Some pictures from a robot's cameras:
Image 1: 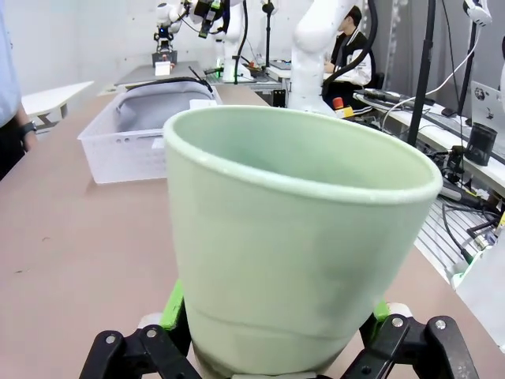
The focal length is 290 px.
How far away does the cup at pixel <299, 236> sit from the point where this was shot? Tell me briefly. That's 0.057 metres.
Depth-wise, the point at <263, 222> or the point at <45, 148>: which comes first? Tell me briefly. The point at <263, 222>, I think.
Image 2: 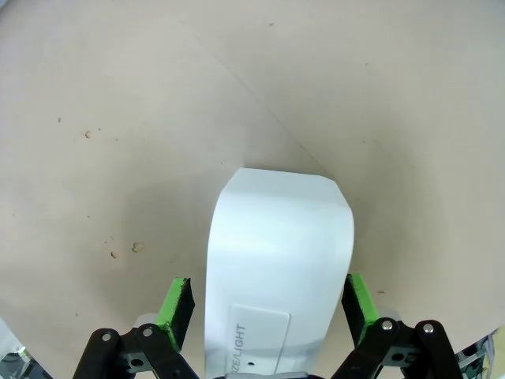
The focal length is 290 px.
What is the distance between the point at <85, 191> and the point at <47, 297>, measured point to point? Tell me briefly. About 0.134 metres, straight-line.
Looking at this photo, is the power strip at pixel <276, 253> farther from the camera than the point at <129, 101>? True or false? False
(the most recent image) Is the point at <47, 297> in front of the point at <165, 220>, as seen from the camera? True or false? False
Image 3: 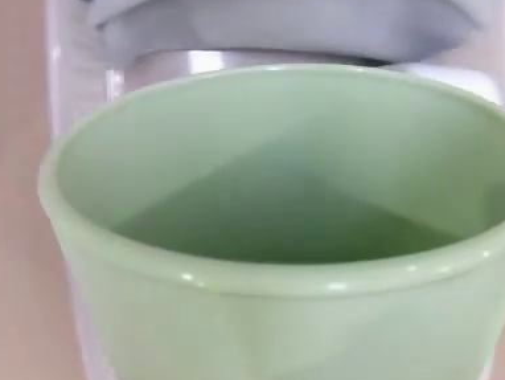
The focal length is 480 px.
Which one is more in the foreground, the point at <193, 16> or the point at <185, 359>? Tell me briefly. The point at <185, 359> is nearer the lens.
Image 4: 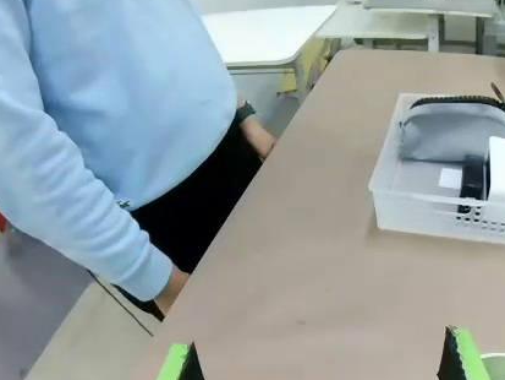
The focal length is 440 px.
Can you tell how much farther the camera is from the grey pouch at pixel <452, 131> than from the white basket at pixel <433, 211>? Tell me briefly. Approximately 0.122 metres.
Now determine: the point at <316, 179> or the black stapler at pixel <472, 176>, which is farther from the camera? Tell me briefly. I think the point at <316, 179>.
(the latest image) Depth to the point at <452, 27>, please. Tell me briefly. It's roughly 2.409 metres from the lens.
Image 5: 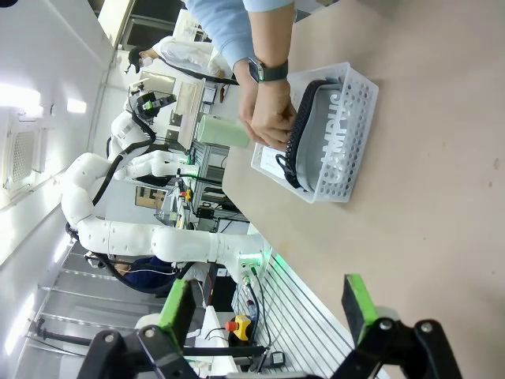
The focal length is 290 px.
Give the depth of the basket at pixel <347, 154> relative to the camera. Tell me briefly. The depth is 0.412 metres.
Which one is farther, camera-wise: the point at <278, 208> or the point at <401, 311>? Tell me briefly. The point at <278, 208> is farther.
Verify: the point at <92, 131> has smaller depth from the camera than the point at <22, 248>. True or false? False
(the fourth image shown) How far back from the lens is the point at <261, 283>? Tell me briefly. That's 0.554 metres.
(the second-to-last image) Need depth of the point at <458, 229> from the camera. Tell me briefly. The camera is 0.533 metres from the point at <458, 229>.
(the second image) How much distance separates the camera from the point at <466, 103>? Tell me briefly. Depth: 0.131 metres.
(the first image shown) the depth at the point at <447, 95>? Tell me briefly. Roughly 2.411 metres.
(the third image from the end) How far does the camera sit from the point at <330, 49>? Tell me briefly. 0.244 metres from the camera.
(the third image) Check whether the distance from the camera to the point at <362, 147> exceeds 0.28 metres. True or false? False
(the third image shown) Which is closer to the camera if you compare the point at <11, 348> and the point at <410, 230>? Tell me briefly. The point at <410, 230> is closest.
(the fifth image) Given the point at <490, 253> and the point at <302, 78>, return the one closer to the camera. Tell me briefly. The point at <490, 253>, I think.
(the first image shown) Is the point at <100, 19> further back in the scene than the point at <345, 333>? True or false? True
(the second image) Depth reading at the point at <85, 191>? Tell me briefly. The point at <85, 191> sits about 0.164 metres away.
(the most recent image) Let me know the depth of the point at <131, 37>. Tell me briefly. Close to 4.110 metres.
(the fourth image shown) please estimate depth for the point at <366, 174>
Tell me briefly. Maybe 0.691 metres.
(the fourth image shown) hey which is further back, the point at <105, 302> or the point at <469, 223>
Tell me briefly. My answer is the point at <105, 302>.
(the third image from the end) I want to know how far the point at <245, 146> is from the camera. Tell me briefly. Somewhere near 0.120 metres.
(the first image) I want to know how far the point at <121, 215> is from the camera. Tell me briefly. The point at <121, 215> sits about 0.314 metres away.
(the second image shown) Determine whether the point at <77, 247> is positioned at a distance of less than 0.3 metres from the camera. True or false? True
